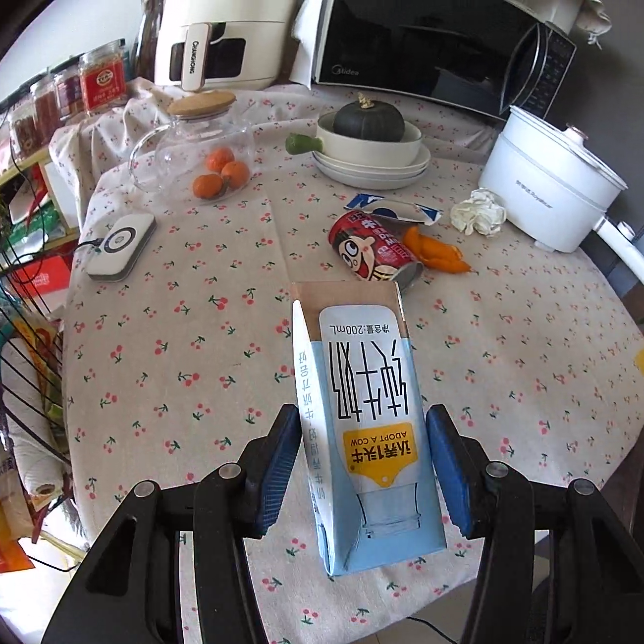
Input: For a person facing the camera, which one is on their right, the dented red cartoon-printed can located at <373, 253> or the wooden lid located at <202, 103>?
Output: the wooden lid
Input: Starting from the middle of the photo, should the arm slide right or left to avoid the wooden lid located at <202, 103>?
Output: right
